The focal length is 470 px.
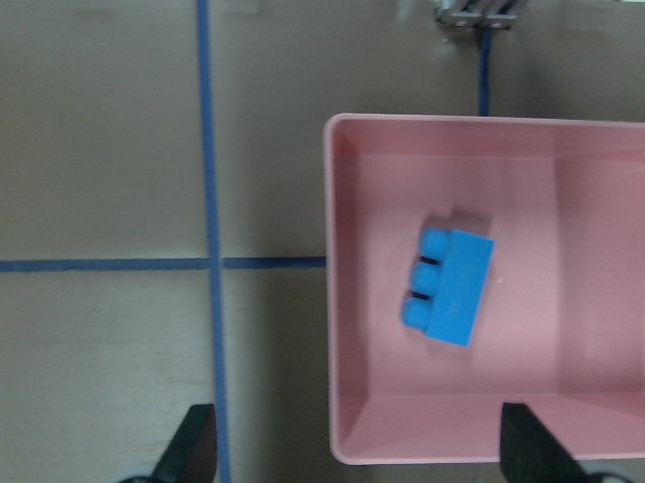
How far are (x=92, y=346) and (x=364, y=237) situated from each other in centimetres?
25.7

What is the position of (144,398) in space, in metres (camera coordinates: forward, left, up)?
(0.413, 0.160, -0.138)

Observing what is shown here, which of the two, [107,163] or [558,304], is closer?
[107,163]

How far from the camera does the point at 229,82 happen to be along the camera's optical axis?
408mm

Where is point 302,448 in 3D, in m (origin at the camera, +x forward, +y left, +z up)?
(0.425, 0.020, -0.187)

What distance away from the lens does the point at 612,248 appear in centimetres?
43.5

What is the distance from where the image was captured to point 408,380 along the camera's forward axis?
426 millimetres

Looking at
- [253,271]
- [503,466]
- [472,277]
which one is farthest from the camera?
[253,271]

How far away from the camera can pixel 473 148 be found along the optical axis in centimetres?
39.4

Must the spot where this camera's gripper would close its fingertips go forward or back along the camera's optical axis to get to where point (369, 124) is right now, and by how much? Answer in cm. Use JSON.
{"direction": "forward", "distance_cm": 16.4}

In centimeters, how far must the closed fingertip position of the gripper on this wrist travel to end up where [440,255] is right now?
24.8

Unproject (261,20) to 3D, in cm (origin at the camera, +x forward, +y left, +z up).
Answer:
(40.8, 5.6, 19.5)

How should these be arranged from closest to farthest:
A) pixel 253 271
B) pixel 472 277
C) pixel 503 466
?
pixel 503 466 → pixel 472 277 → pixel 253 271

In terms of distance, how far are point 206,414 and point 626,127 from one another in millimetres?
332

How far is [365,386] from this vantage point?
1.388ft

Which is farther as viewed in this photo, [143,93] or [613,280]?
[613,280]

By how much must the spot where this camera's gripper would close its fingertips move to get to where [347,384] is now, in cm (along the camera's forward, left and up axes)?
(26.1, -0.7, -7.0)

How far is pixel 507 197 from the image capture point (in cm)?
42.6

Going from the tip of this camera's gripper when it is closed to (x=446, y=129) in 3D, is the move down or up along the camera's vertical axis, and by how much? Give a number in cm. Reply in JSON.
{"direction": "up", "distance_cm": 13.9}

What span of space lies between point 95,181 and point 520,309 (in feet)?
1.299

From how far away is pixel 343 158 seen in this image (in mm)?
412

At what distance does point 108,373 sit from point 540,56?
1.578 feet

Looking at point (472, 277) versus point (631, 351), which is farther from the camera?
point (631, 351)

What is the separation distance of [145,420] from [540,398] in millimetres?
356

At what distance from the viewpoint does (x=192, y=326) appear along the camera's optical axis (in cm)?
41.3

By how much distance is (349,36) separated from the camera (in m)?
0.414

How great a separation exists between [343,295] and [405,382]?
0.327 feet
